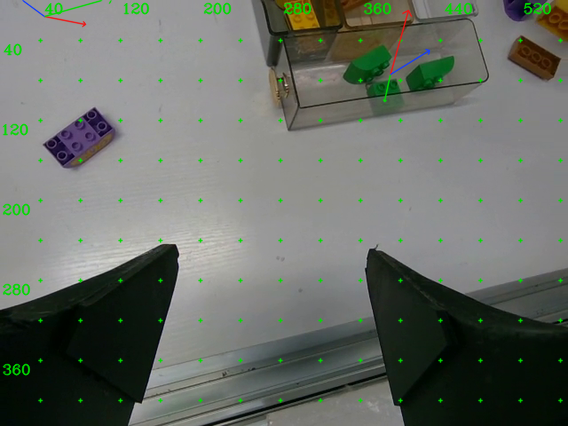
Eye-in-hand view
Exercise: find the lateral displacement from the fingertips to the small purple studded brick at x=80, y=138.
Left by 7.9 inches
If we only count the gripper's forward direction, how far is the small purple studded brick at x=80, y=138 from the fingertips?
~7.8 inches
